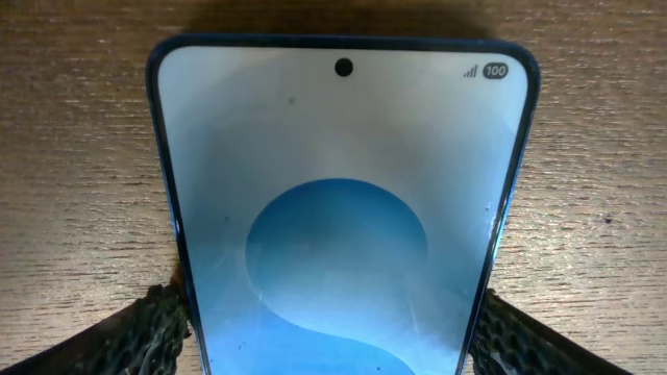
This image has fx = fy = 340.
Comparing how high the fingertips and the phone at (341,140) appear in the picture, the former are lower.
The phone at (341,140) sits 2.7 inches from the camera.
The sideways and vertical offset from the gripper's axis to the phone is 0.1 inches right and 2.0 inches up.
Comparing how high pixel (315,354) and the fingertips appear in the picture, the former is lower.
